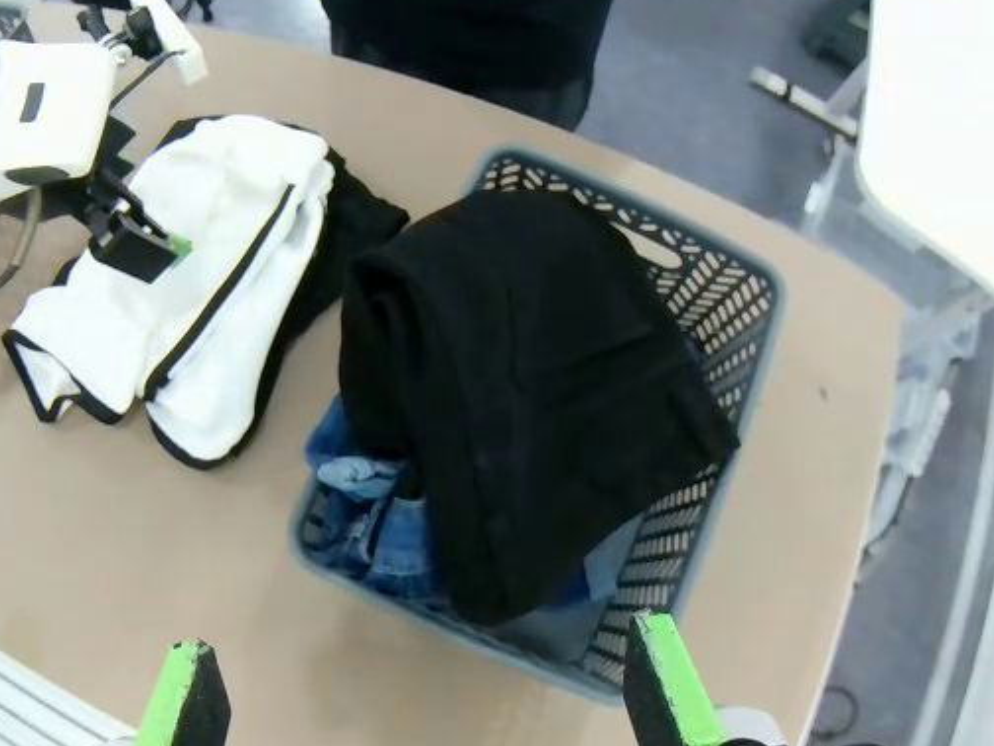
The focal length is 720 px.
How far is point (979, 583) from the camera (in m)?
1.426
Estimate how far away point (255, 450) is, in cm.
51.9
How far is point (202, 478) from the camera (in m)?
0.512
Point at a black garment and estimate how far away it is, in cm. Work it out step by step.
Pixel: (517, 358)
Edges: (422, 220), (606, 533)
Apparent size = √((606 − 422)² + (533 − 220)²) = 363 px
True size ≈ 19.7 cm
Distance from the camera = focal length × true size / apparent size = 720 × 19.7 / 363 = 39.1 cm
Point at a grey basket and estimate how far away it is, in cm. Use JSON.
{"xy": [722, 297], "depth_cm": 48.9}
